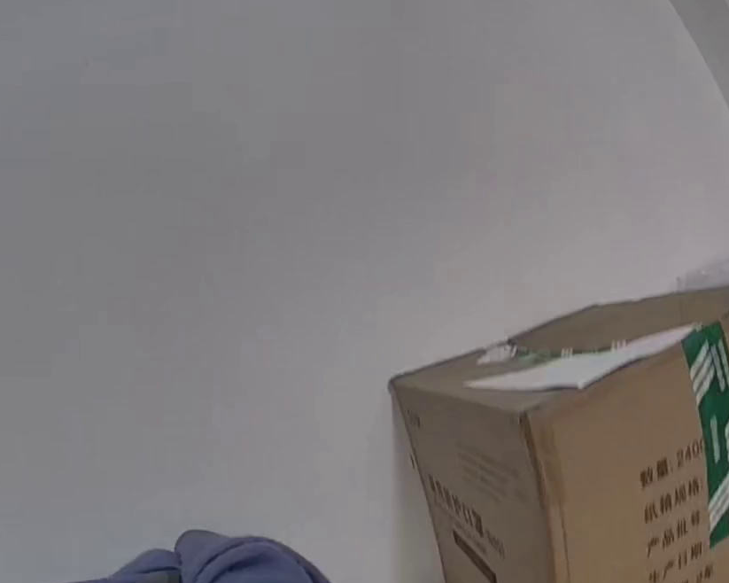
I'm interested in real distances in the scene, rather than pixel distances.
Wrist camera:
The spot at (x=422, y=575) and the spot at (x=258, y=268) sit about 79 centimetres from each other.
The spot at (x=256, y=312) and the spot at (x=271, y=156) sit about 36 centimetres from each other.
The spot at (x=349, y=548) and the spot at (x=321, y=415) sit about 31 centimetres from each other.
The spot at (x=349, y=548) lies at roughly 103 centimetres from the camera.
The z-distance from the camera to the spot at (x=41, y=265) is 99 centimetres.
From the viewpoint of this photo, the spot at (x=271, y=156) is 111 centimetres away.
